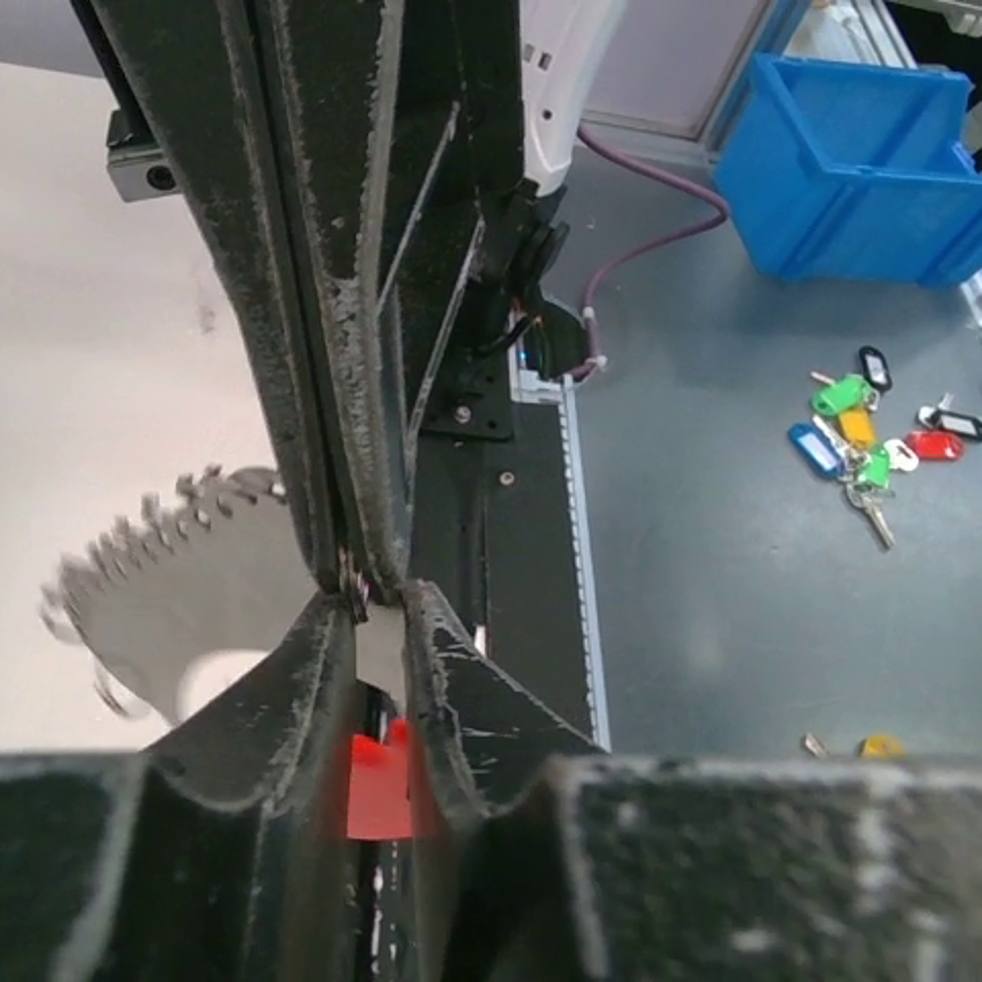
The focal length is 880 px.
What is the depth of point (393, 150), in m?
0.14
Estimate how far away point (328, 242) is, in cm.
11.0
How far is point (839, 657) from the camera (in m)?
0.54
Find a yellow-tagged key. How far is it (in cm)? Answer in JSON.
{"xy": [856, 420], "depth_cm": 64.7}
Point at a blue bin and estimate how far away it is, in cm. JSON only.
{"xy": [862, 199], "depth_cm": 66.1}
